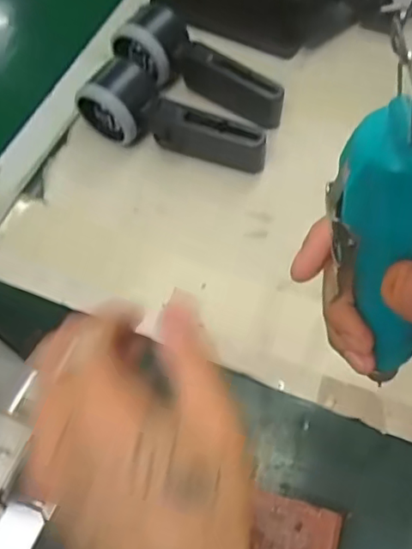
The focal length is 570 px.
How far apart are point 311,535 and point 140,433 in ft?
0.54

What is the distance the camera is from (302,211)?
0.49 m

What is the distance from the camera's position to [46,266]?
0.50 meters

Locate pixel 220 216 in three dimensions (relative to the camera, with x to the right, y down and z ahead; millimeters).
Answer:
(14, -49, 509)

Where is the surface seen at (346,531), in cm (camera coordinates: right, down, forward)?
(9.8, 18.1, 38.1)

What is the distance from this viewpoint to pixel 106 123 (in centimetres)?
54.3

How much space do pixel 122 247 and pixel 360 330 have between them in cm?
27.3

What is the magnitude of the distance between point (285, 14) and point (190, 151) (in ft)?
0.64

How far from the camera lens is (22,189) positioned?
1.742ft

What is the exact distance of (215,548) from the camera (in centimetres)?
22.2

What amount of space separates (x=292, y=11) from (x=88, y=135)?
0.24 m

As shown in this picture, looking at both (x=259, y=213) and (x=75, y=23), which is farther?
(x=75, y=23)

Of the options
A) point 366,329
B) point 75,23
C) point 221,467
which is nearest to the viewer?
point 221,467

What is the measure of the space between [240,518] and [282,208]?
31.7 cm

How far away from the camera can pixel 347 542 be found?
37.7 centimetres

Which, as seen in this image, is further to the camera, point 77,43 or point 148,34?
point 77,43

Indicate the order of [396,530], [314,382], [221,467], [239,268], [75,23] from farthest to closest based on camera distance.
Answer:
[75,23], [239,268], [314,382], [396,530], [221,467]

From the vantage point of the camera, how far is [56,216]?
51.8 cm

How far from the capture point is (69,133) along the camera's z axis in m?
0.56

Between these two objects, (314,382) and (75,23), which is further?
(75,23)

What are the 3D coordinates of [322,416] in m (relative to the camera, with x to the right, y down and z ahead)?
(0.087, 0.106, 0.413)

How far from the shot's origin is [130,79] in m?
0.53

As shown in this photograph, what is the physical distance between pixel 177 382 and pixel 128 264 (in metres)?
0.25
